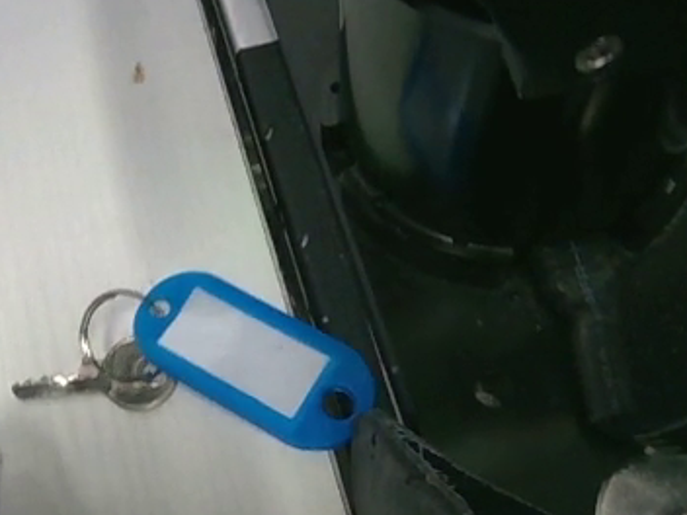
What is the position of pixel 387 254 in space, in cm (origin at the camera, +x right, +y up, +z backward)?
(0.8, 0.0, -16.1)

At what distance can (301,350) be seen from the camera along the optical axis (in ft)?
0.51

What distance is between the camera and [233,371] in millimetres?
155

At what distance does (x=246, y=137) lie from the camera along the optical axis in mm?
185

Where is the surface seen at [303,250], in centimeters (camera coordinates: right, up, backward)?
(-0.8, 0.1, -16.8)

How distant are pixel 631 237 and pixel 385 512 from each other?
0.07m

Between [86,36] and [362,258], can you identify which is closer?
[362,258]

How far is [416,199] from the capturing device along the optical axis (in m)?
0.15

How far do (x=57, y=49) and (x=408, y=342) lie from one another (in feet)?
0.37

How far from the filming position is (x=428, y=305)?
15.7 centimetres

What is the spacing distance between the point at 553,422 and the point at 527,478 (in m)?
0.01

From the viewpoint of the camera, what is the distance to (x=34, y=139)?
0.19m

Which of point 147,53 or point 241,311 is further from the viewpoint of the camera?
point 147,53

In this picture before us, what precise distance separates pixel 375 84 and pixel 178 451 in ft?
0.24

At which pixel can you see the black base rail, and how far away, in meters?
(272,143), 0.181 meters

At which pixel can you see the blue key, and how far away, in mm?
(248, 357), 156 mm

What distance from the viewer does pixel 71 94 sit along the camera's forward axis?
0.19 meters

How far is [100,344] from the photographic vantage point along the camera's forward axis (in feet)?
0.53
